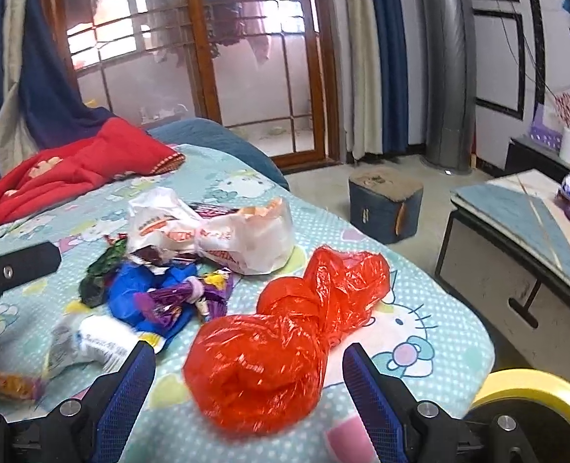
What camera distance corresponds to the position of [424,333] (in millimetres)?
183

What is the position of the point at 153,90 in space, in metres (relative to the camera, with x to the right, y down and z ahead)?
(-0.744, -0.865, 1.537)

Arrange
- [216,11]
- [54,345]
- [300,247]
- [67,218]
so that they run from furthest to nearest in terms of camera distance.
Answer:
[216,11], [67,218], [300,247], [54,345]

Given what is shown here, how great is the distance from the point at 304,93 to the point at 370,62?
0.520 metres

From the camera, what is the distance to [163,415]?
136mm

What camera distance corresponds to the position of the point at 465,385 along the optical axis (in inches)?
5.93

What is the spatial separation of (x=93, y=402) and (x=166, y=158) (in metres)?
0.488

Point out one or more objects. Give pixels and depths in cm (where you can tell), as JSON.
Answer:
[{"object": "yellow-rimmed bin", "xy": [567, 420]}, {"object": "crumpled red plastic bag", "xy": [281, 341], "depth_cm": 11.4}]

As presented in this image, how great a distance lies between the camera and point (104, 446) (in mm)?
53

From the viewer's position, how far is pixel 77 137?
114.3cm

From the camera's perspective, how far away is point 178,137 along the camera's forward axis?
1.132 metres

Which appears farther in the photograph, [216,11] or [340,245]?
[216,11]

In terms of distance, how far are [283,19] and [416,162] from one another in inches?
54.44

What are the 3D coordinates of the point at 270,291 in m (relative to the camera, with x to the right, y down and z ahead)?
(-0.008, 0.033, 0.163)

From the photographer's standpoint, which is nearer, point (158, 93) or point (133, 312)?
point (133, 312)

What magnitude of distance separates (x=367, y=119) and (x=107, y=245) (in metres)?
1.879

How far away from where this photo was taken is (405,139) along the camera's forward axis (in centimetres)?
203.4

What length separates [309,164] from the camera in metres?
2.129
